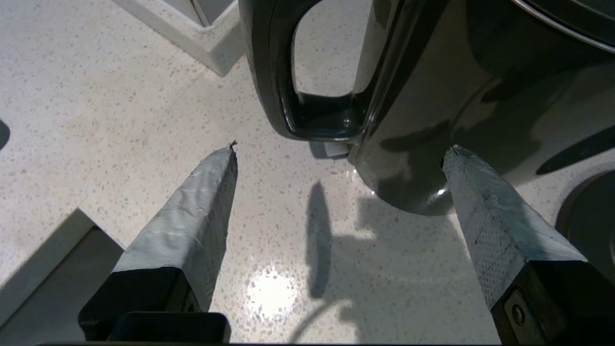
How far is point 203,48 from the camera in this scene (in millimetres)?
289

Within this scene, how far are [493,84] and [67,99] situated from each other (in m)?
0.372

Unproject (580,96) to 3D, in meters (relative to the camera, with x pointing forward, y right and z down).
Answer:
(0.098, 0.083, -0.023)

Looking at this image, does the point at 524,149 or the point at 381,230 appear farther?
the point at 381,230

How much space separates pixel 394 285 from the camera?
0.883ft

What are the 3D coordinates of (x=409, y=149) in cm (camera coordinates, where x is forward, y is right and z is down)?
(18.6, 5.8, -1.3)

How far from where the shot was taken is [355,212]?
0.940 feet

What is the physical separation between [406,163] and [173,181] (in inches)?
8.15

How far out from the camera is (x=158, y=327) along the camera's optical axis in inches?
2.54

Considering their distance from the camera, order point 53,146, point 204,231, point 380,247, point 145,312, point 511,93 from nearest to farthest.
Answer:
point 145,312 → point 204,231 → point 511,93 → point 380,247 → point 53,146

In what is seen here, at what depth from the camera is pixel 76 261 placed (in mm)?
342

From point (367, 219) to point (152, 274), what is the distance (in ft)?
0.748

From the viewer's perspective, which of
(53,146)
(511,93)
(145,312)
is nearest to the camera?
(145,312)

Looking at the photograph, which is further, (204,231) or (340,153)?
(340,153)

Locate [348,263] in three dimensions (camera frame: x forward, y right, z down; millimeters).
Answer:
(276, 34, 76)

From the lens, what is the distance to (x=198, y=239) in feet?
0.281

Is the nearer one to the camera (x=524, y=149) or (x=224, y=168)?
(x=224, y=168)

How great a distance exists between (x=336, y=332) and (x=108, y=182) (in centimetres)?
24.1

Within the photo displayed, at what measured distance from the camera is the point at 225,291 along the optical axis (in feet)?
0.900

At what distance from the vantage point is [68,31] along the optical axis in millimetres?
346

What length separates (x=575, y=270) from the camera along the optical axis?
0.073 metres

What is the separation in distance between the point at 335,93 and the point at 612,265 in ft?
0.875

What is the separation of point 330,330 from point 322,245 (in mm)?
67
